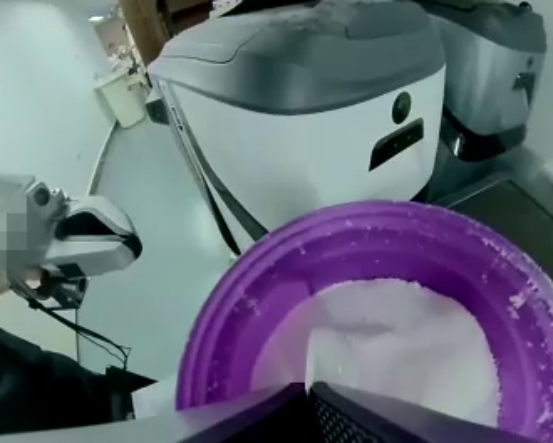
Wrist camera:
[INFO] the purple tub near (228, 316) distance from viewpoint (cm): 11.3
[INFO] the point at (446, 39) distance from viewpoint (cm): 58.9
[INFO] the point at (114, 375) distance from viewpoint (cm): 28.9
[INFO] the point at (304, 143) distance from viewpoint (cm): 34.6
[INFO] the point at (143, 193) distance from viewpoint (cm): 228.4
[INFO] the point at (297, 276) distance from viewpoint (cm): 14.8
